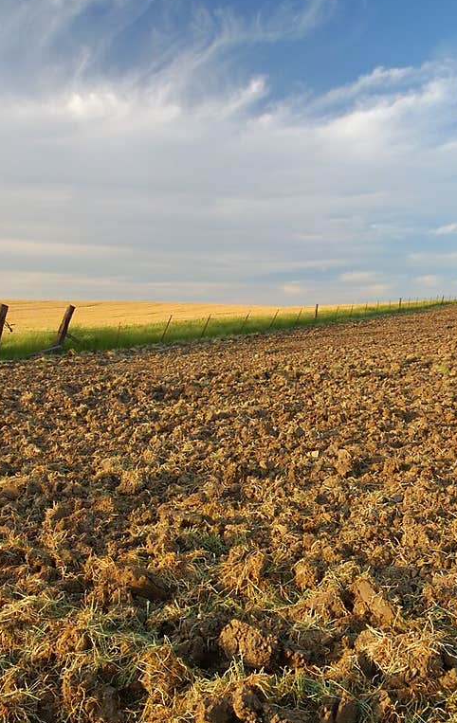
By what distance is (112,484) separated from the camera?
22.2ft

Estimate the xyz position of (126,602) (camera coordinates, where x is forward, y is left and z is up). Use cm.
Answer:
(433, 71, -169)

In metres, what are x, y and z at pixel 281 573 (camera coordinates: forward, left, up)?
(4.78, -0.40, -1.63)

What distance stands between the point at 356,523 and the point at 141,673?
263 centimetres

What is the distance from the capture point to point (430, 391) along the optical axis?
11965mm

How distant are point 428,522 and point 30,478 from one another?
4.04 meters

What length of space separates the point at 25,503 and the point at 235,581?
8.57 feet

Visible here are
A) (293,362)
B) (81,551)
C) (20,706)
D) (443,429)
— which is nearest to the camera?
(20,706)

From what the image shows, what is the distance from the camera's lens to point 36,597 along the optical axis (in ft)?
14.1

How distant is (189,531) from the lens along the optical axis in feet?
18.1

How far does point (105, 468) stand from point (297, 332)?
69.8 ft

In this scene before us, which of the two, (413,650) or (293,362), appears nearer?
(413,650)

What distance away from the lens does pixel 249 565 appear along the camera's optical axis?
4.72m

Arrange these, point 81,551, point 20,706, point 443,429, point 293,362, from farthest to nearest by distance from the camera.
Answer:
point 293,362, point 443,429, point 81,551, point 20,706

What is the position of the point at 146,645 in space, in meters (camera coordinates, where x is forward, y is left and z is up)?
(3.77, 0.50, -1.75)

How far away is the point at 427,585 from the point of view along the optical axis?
4.47 metres

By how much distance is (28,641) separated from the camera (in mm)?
3854

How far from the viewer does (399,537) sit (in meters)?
5.32

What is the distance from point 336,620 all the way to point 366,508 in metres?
1.95

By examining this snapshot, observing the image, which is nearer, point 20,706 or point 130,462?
point 20,706

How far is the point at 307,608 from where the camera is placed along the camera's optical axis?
4.22 metres

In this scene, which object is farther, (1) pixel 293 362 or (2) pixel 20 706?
(1) pixel 293 362

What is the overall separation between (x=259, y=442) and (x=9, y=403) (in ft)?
15.8
